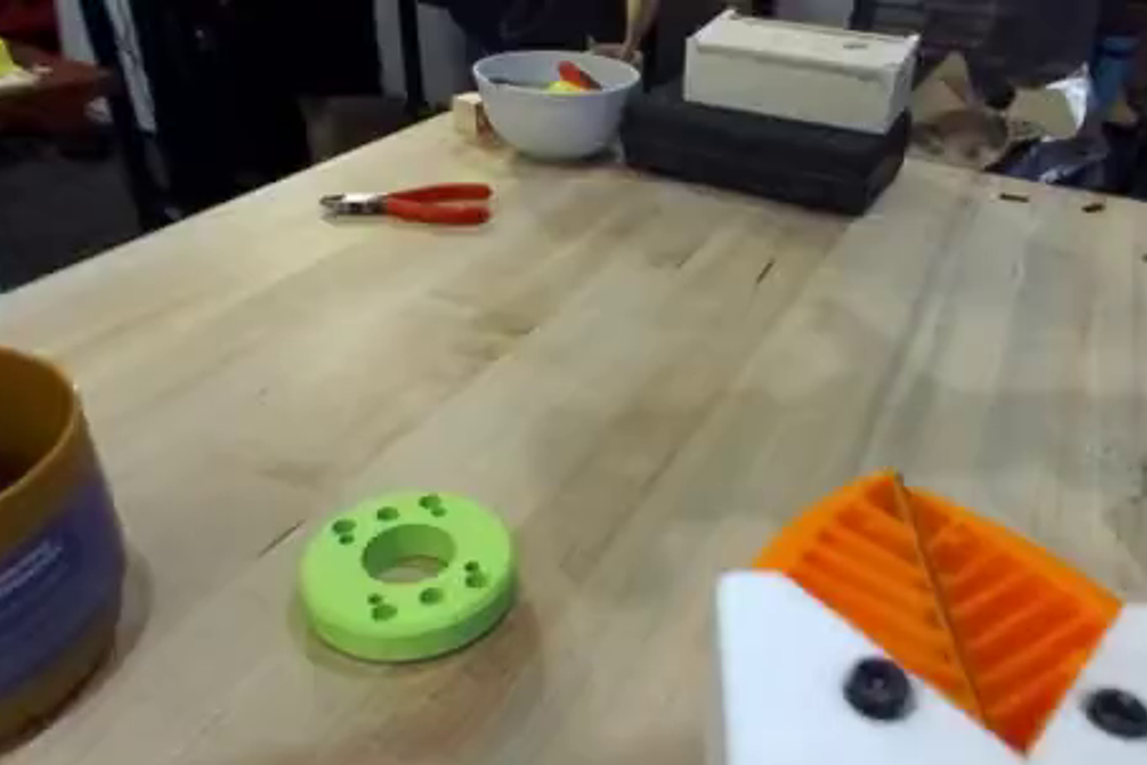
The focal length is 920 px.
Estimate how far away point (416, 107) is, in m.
2.518
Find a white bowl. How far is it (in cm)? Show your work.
Pixel: (560, 127)
Endpoints: (484, 105), (624, 105)
Apparent size = 624 - 484 = 140 px
Physical size ~ 12.4 cm
Distance = focal length * physical size / apparent size = 920 * 12.4 / 140 = 81.5 cm
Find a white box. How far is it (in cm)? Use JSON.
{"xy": [796, 72], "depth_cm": 78.1}
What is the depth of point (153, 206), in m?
2.714
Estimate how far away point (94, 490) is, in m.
0.325
